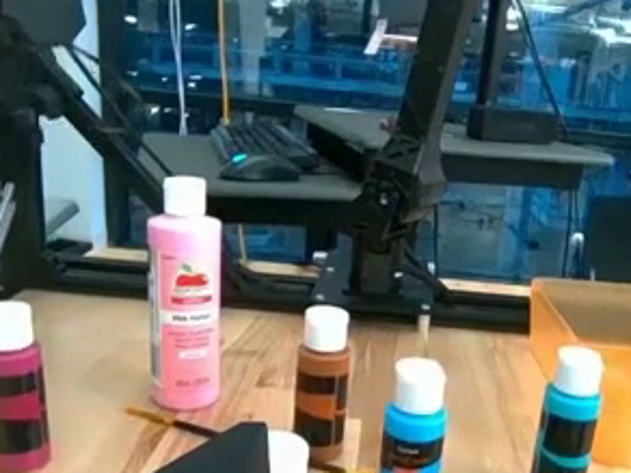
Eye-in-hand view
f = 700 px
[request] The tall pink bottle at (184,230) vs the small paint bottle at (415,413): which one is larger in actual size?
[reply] The tall pink bottle
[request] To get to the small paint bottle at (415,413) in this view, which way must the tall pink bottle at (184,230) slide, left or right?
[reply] Right
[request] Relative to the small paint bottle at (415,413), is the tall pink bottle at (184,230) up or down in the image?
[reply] Up
